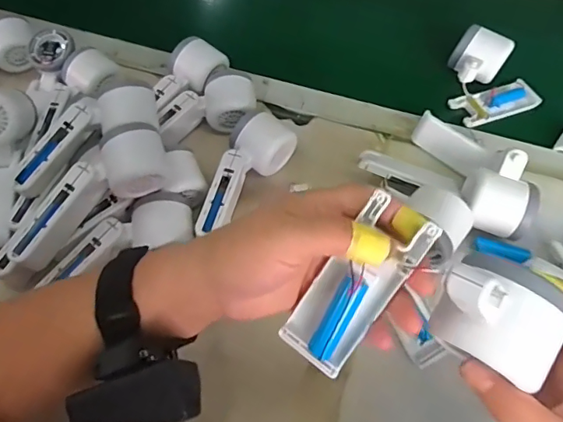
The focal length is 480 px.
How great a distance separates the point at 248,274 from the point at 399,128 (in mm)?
372

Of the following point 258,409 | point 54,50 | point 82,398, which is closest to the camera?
point 82,398

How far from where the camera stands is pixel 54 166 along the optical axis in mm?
433

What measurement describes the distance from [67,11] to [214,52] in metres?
0.51

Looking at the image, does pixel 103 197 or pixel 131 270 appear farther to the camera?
pixel 103 197

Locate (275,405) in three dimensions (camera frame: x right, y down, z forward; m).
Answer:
(-0.010, 0.157, 0.431)

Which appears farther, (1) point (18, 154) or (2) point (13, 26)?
(2) point (13, 26)

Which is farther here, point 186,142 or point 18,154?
point 186,142

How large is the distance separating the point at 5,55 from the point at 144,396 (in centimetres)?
44.9

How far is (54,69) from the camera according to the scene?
50.9cm

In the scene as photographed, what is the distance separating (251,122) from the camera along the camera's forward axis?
0.49 metres

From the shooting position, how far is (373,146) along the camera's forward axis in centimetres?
55.7

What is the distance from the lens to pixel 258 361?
44.8 centimetres

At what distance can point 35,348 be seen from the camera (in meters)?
0.27

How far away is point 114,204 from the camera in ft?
1.47

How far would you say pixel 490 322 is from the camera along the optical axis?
0.28m

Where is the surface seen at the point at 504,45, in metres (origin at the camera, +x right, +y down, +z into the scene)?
(0.256, -0.198, 0.575)

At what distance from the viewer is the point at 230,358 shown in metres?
0.45

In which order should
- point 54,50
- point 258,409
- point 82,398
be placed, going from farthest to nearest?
point 54,50 > point 258,409 > point 82,398

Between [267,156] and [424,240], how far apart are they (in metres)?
0.25

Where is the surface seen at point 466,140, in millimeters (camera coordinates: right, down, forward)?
(186, -77, 516)

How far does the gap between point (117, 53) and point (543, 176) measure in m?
0.51

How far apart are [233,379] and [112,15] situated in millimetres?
832
